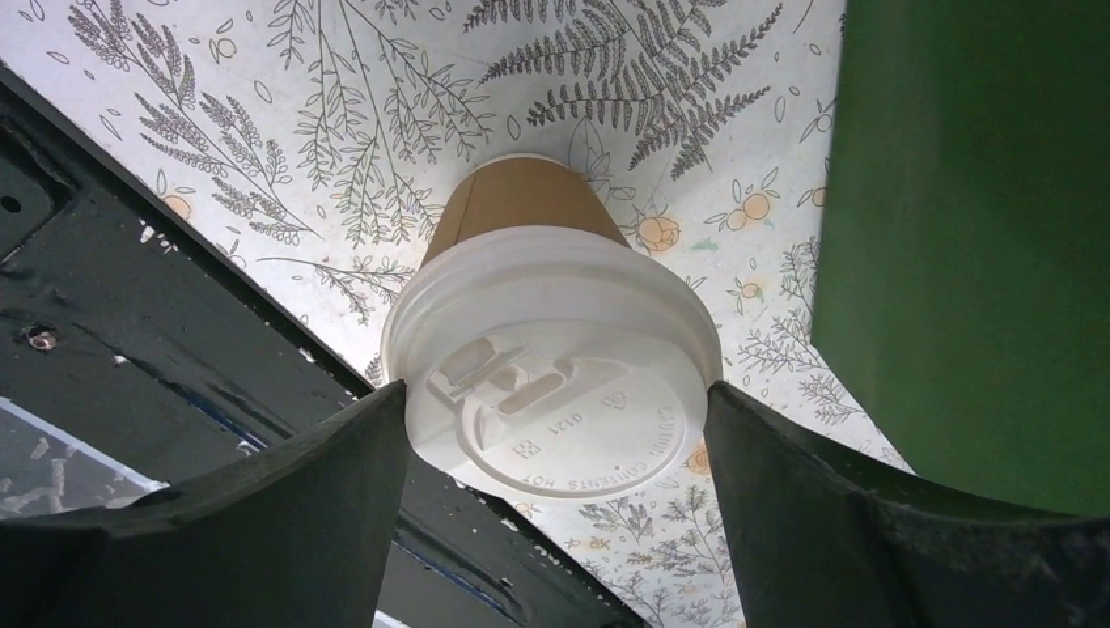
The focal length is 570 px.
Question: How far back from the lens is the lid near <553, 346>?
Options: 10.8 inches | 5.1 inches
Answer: 5.1 inches

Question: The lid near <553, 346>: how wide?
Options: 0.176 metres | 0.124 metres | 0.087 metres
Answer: 0.087 metres

